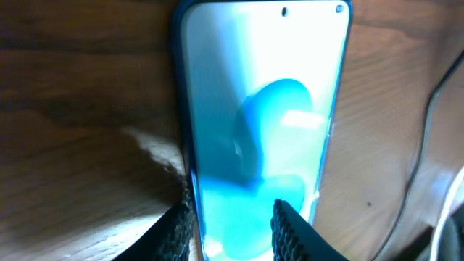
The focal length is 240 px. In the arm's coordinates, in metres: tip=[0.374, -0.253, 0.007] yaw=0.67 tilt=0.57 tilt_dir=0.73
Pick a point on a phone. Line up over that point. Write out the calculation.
Phone: at (258, 50)
Spot straight below the gripper: (222, 203)
Gap right in the image: about 0.013 m
Gap up in the image: about 0.062 m
Image right, in the arm's axes = (cos(yaw), sin(yaw)) = (cos(0.67), sin(0.67)) = (0.784, 0.621)
Image up, in the arm's axes = (-sin(yaw), cos(yaw)) = (-0.621, 0.784)
Move = gap right * image right + gap up * image up = 0.013 * (0.784, 0.621) + 0.062 * (-0.621, 0.784) = (-0.028, 0.057) m
Goal = tip + move = (0.374, -0.253) + (-0.028, 0.057) = (0.346, -0.196) m
Distance to move = sqrt((-0.028)^2 + 0.057^2) = 0.064 m
Lined up before the move (within 0.02 m)? 0.064 >= 0.02, so no
